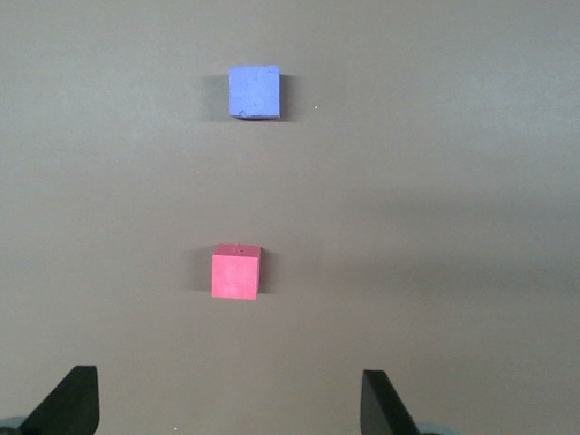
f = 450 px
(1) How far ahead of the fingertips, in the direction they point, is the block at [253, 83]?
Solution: Around 39.7 cm
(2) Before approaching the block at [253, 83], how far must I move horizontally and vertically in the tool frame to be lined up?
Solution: Right 0.3 cm; up 20.2 cm
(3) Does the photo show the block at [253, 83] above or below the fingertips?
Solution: Above
